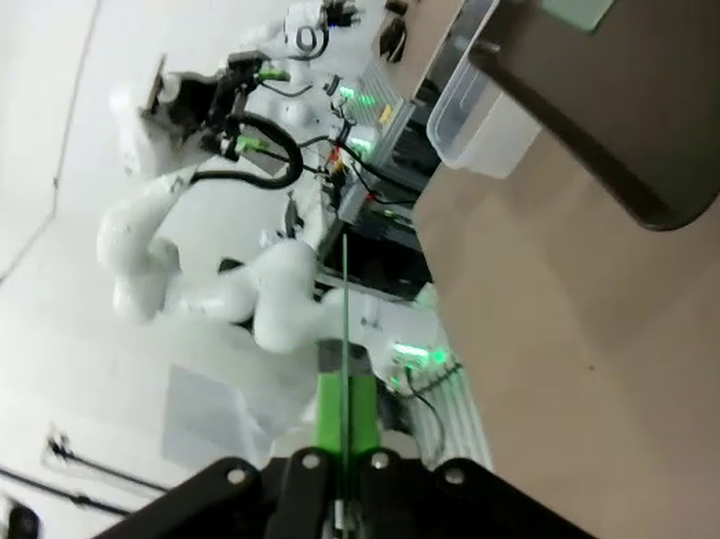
Prompt: Going by depth from the camera, is the spot at pixel (50, 516) the nearer one relative to the spot at pixel (11, 41)?
Response: Yes.

Prompt: At what distance from the camera does the spot at pixel (602, 299) appear?
Response: Around 0.51 m.

Prompt: I'd like the distance from the camera to the spot at pixel (32, 17).
Response: Around 2.41 m.

Prompt: How far off is the spot at pixel (161, 402) from whoever took this picture?
Response: Around 2.58 m.

Prompt: Between the spot at pixel (21, 321) and the spot at pixel (54, 220), which is at greater depth?
Response: The spot at pixel (54, 220).

